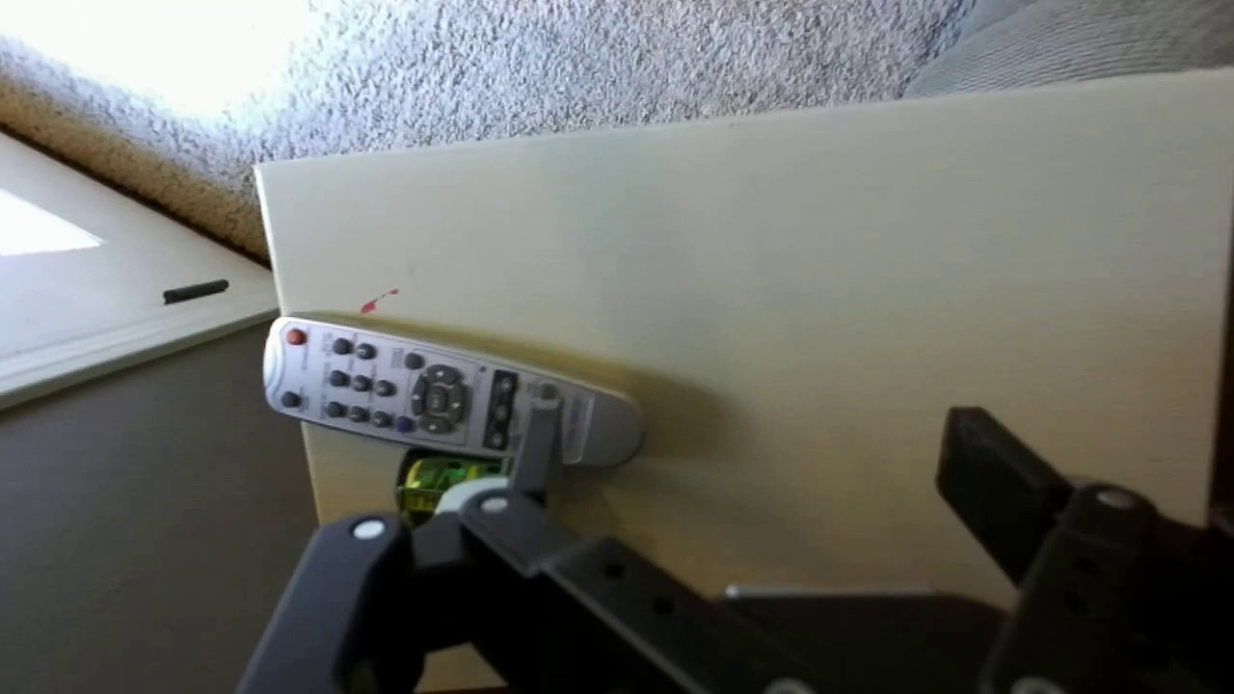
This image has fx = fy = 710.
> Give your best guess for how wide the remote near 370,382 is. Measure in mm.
44 mm
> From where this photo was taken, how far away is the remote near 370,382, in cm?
29.8 cm
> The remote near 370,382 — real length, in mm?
164 mm
